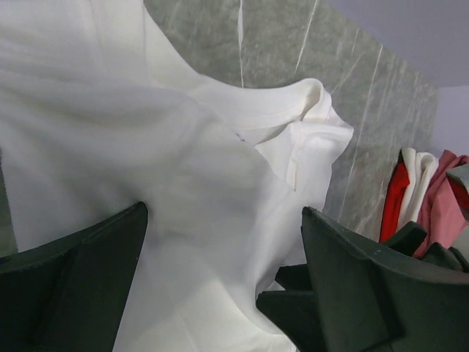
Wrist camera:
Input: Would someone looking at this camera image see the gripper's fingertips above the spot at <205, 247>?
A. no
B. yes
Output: B.
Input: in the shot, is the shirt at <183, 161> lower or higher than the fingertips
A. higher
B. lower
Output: A.
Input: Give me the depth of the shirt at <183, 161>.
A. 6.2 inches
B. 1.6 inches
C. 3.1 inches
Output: A.
